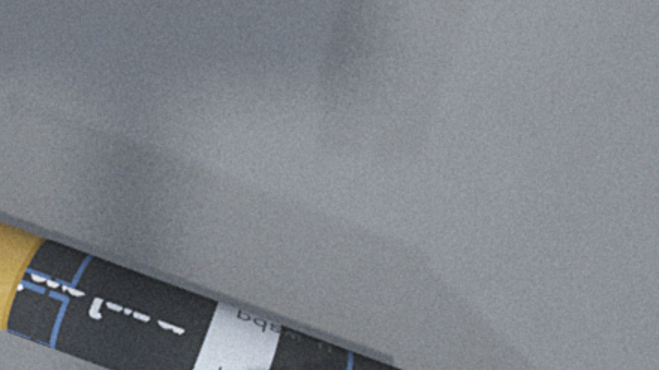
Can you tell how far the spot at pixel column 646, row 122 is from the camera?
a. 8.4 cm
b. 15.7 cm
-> b.
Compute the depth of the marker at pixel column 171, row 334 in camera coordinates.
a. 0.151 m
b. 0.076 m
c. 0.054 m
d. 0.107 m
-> a.
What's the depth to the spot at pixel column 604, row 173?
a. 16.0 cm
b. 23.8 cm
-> a.
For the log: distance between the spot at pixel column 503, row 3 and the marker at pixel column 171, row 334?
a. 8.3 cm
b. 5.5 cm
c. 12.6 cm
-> a.
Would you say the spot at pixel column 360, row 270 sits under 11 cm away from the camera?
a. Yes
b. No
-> b.
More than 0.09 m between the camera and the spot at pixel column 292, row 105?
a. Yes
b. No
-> a.
